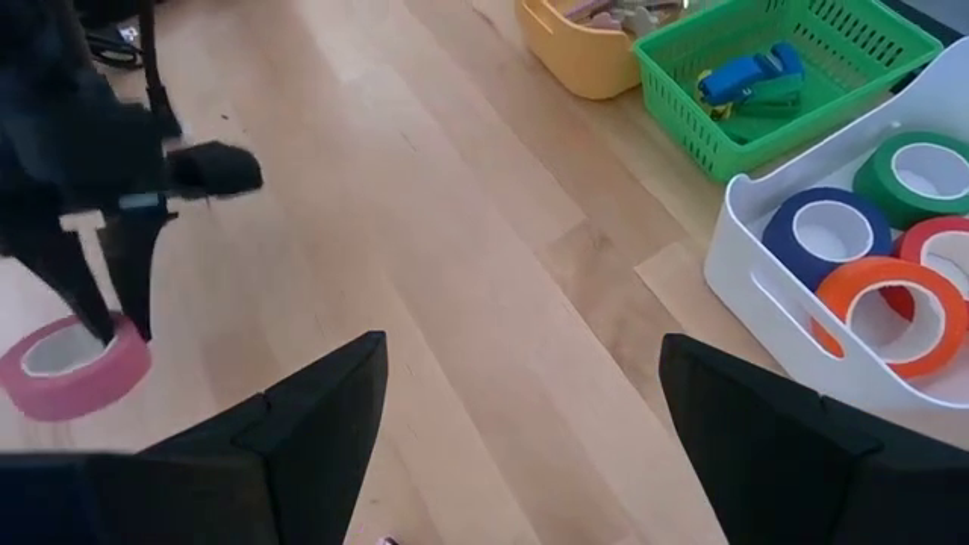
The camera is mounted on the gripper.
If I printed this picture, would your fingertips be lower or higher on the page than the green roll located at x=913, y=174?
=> lower
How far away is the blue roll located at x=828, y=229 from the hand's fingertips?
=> 278 millimetres
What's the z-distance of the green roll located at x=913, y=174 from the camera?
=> 308 millimetres
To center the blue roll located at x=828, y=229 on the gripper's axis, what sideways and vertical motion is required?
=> right: 200 millimetres, down: 26 millimetres
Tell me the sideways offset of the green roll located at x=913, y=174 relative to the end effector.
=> right: 262 millimetres
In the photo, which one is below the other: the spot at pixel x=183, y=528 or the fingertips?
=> the spot at pixel x=183, y=528
